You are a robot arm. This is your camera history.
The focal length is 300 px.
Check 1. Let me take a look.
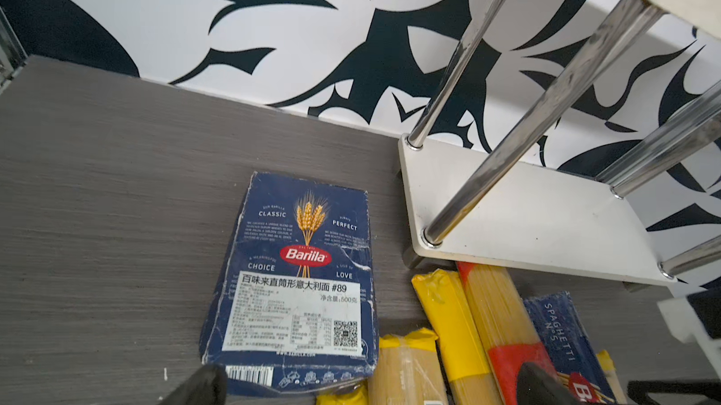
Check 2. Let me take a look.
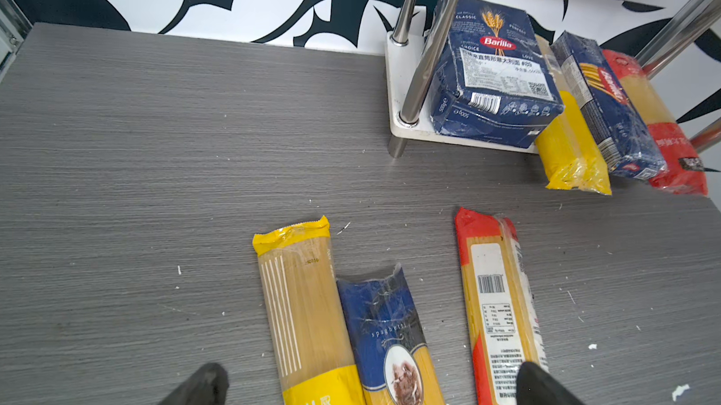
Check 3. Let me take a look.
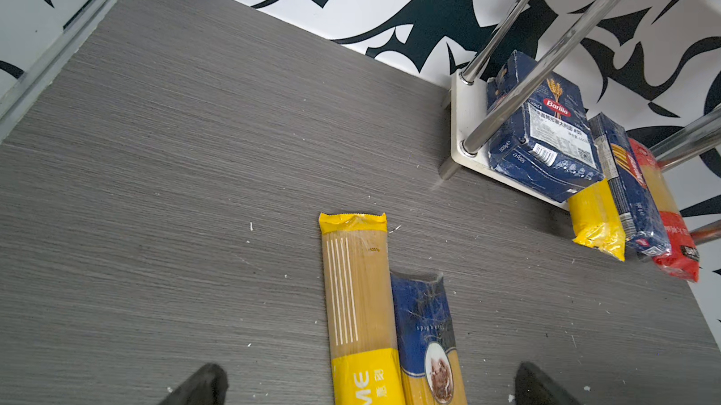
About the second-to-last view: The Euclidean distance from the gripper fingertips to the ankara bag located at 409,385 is 9.0 inches.
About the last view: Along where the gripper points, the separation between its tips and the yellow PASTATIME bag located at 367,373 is 5.1 inches.
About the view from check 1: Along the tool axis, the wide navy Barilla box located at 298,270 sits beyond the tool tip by 6.9 inches.
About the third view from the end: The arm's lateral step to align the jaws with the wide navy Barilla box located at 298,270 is 2.5 inches to the left.
